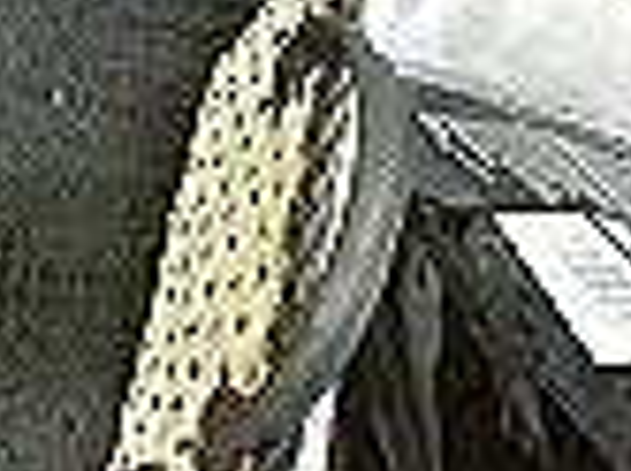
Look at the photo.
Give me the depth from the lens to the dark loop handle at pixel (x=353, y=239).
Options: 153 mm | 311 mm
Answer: 153 mm
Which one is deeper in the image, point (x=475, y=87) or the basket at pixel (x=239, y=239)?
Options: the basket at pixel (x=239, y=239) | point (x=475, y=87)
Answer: point (x=475, y=87)
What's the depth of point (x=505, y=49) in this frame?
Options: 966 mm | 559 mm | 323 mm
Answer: 323 mm
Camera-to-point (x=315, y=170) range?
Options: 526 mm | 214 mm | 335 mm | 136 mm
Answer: 214 mm
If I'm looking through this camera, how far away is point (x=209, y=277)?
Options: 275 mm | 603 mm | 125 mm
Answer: 275 mm
